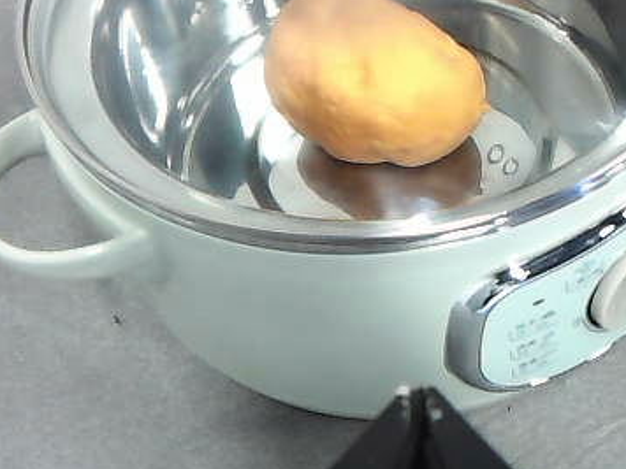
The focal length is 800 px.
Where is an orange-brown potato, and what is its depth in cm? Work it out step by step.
Location: (364, 76)
Opposite edges: (273, 31), (469, 133)
Span in the image = √((469 - 273)² + (133 - 31)²) = 221 px
Actual span ≈ 9.0 cm
Distance from the camera = focal length × actual span / span in the image = 800 × 9.0 / 221 = 32.6 cm
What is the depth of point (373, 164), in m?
0.35
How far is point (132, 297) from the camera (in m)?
0.37
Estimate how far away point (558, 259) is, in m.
0.23
